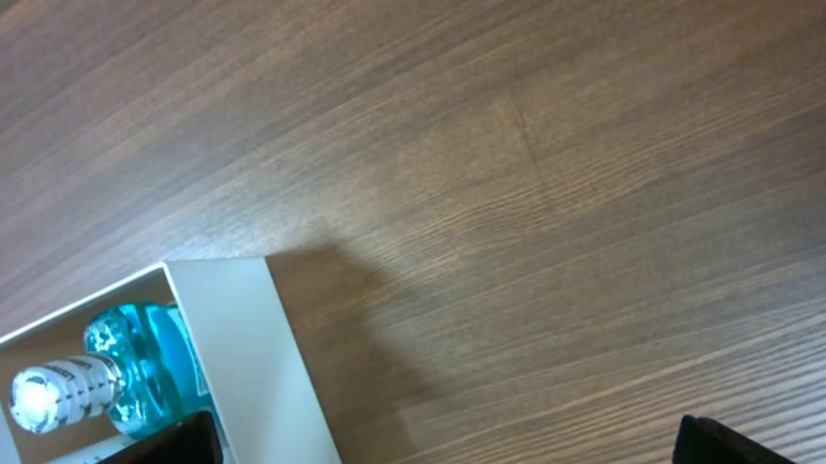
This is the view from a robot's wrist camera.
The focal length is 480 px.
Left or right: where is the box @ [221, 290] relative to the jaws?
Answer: left
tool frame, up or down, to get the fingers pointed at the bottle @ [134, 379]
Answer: down
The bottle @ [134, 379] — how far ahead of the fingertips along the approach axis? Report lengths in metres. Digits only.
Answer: 0.13
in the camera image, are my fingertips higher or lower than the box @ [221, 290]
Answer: lower
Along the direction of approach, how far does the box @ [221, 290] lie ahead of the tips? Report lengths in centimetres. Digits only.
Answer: 21
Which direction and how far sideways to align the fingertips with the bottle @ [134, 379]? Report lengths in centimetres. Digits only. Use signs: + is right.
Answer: -18
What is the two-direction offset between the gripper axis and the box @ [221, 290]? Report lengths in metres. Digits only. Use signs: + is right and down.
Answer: -0.16, 0.08
